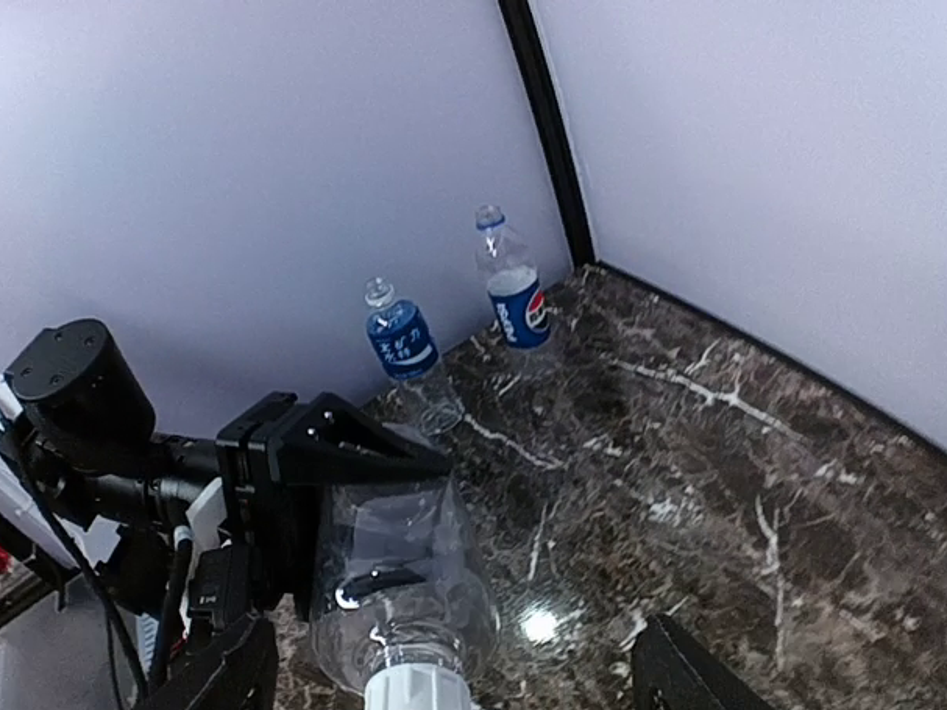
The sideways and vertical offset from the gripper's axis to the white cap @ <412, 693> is 12 millimetres to the left and 49 millimetres down.
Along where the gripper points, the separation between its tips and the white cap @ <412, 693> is 18 millimetres.
